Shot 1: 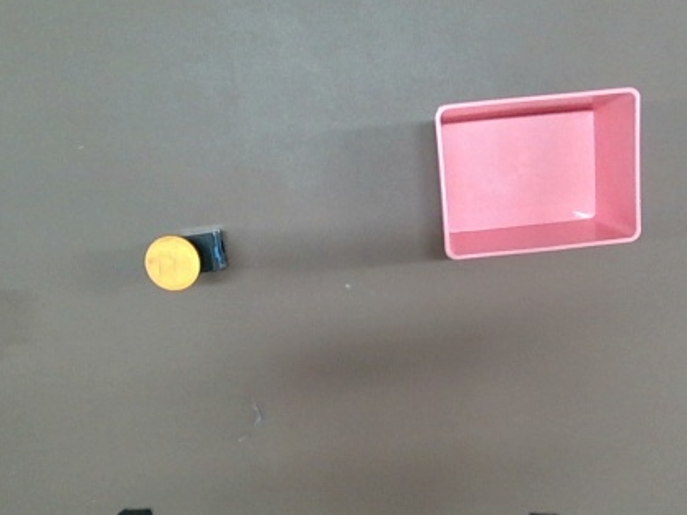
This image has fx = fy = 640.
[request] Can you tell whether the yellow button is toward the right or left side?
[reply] Left
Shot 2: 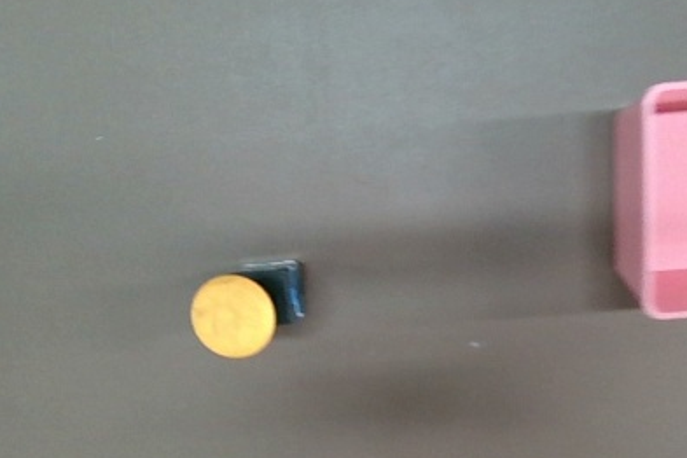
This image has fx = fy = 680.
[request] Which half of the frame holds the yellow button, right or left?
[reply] Left
